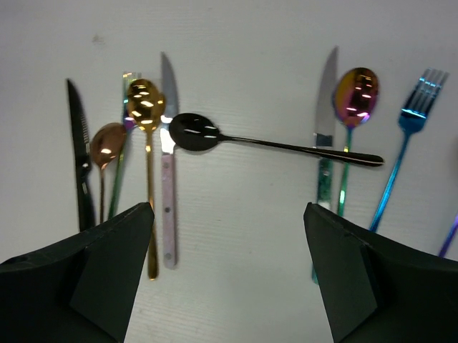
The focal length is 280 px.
<question>After a horizontal mirror of the image, is the black spoon at pixel (195, 133) found to the right or left of the iridescent fork at pixel (416, 110)?</question>
<answer>Right.</answer>
<question>To wedge a folded napkin into the gap between the black spoon at pixel (195, 133) and the glossy black knife at pixel (80, 135), which side of the glossy black knife at pixel (80, 135) should it go against, from the camera's view: left or right?</question>
<answer>Right.</answer>
<question>Which side of the iridescent fork at pixel (416, 110) is the inner side, facing the glossy black knife at pixel (80, 135), in the image, right or left?</question>
<answer>Left.</answer>
<question>If a marble started at the gold spoon at pixel (145, 99) and rolled straight toward the right edge of the photo, would it cross the photo's centre line?</question>
<answer>Yes.</answer>
